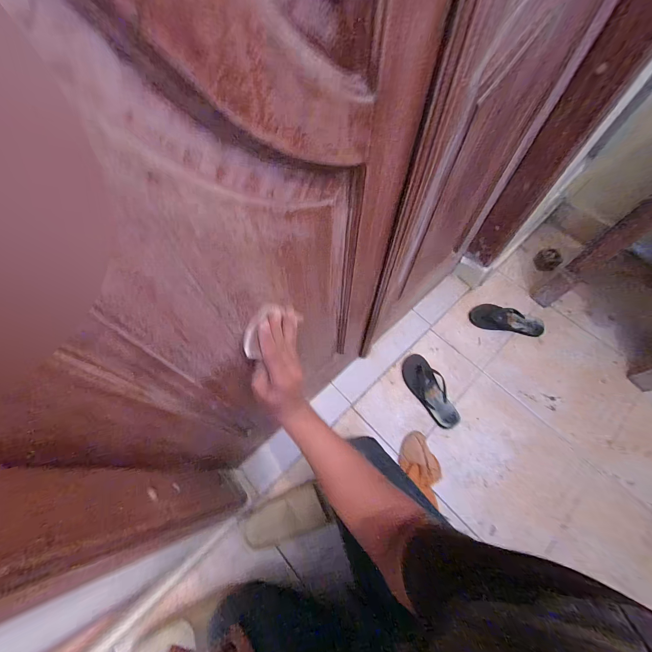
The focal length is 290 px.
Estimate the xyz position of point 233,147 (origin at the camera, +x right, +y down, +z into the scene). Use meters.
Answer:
(-0.064, -0.124, 0.205)

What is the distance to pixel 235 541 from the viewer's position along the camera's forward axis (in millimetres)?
756

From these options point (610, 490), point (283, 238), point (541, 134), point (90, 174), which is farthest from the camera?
point (610, 490)

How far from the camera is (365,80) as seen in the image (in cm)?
23.5

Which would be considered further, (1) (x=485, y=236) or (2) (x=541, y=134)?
(1) (x=485, y=236)

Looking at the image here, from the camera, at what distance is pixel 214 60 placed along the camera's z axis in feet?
0.501

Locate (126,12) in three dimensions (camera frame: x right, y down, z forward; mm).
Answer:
(-82, -129, 122)

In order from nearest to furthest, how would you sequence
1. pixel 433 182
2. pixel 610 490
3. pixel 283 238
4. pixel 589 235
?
pixel 283 238 < pixel 433 182 < pixel 610 490 < pixel 589 235

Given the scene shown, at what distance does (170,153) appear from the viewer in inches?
6.95

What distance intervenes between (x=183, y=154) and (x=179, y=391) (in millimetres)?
274

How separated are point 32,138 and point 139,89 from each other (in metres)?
0.055

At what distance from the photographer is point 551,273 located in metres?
1.110

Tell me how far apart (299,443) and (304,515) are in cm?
46.5

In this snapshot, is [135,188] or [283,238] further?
[283,238]

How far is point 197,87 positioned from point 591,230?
136.5 cm

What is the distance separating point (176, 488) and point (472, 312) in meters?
1.037

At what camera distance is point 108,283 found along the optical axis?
19.8 centimetres

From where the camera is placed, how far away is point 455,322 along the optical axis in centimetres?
106.1

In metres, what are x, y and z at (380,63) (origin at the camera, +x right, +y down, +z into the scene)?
(0.042, -0.204, 0.230)

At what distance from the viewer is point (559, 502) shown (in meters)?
0.848

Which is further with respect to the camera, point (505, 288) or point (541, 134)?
point (505, 288)

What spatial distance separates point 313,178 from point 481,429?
905mm

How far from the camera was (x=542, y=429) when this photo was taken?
0.917 meters
